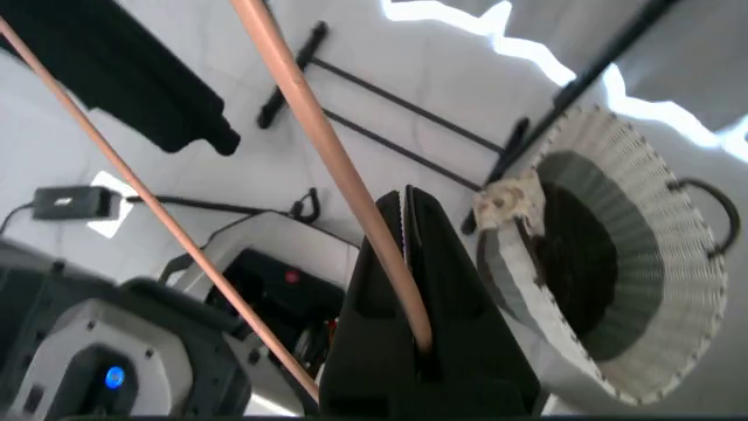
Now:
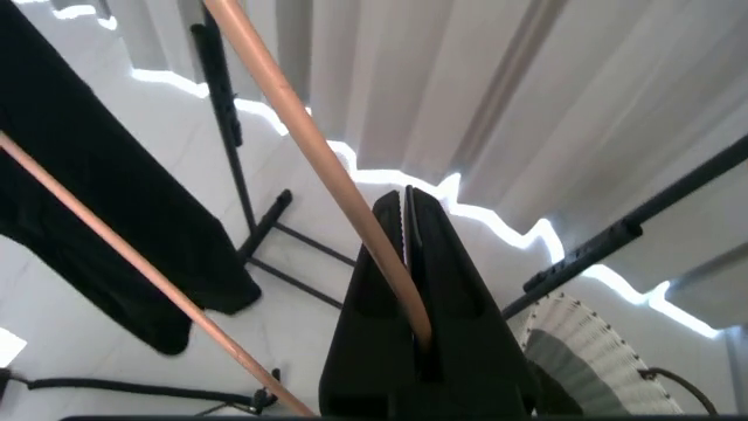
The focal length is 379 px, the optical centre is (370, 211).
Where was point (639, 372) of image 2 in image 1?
[667, 184]
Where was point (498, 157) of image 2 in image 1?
out of view
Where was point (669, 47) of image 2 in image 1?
out of view
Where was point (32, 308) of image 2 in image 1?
[114, 141]
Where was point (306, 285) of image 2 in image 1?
[344, 119]
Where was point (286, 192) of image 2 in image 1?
[321, 24]
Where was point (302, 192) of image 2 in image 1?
[336, 23]
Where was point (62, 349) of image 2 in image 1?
[144, 173]
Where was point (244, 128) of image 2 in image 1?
out of view
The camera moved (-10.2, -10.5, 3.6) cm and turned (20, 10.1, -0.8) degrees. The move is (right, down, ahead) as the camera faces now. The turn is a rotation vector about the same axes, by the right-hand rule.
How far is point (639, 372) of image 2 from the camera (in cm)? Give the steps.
Same point in image 1: (667, 184)
Lens distortion: small
With the camera's turn undone = (667, 184) rotated by (-20, -10.1, 0.8) degrees = (579, 318)
Disparity in x = 579 - 639 = -60 px
Pixels from centre = 579 - 370 = 209 px
Depth = (focal length * move right - pixels from centre * move ahead) / disparity = (379 * (-10.2) - 209 * 3.6) / (-60) = (-3865.8 - 752.4) / (-60) = -4618.2 / (-60) = 77.0 cm
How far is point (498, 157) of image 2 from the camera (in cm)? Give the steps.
Same point in image 1: out of view, so can't triangulate
Estimated depth: about 106.5 cm
